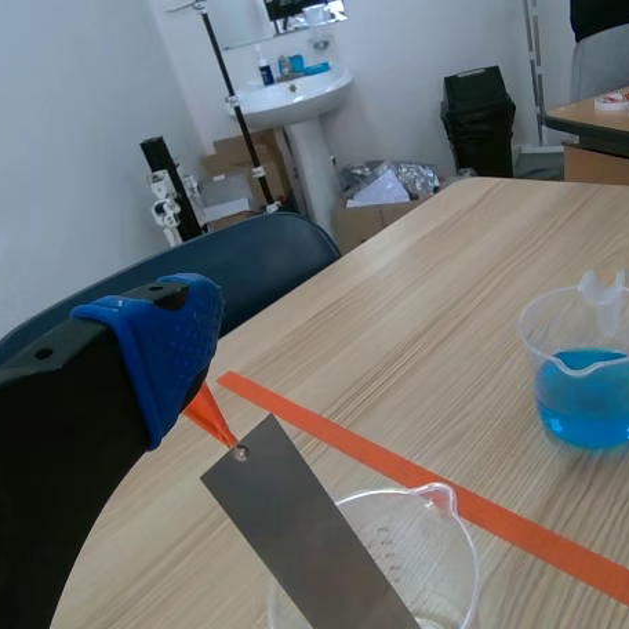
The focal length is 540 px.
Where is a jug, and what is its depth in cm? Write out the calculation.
Position in the image: (586, 333)
Edge pixels: (588, 272), (588, 447)
Apparent size = 447 - 272 = 175 px
Physical size ~ 12.6 cm
Distance from the camera = focal length * physical size / apparent size = 540 * 12.6 / 175 = 38.9 cm
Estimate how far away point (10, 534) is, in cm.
6.6
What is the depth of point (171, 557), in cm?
36.7
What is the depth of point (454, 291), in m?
0.59
